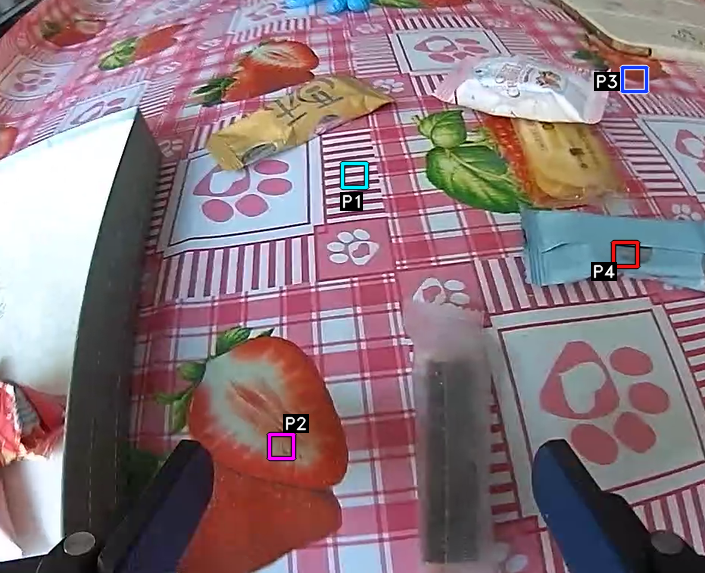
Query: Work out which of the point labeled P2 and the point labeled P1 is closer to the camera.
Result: The point labeled P2.
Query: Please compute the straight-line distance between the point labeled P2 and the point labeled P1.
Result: Around 12.3 cm.
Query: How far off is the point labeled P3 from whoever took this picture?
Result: Around 24.9 cm.
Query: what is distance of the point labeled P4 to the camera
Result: Around 15.1 cm.
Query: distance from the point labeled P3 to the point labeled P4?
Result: Around 18.4 cm.
